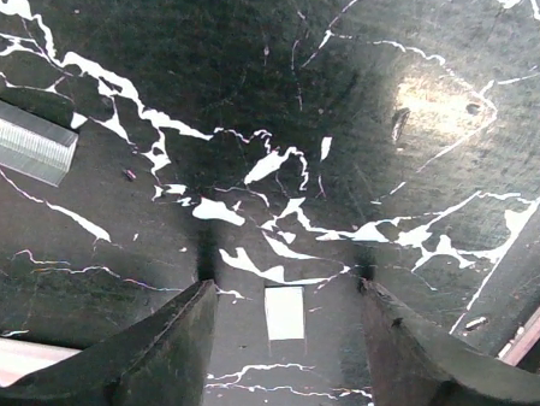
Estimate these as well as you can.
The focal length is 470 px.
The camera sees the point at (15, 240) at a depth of 14.1 cm.
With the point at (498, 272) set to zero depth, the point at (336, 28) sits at -6.1 cm.
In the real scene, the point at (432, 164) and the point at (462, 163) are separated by 0.8 cm, point to point.
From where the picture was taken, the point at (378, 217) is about 13.3 cm away.
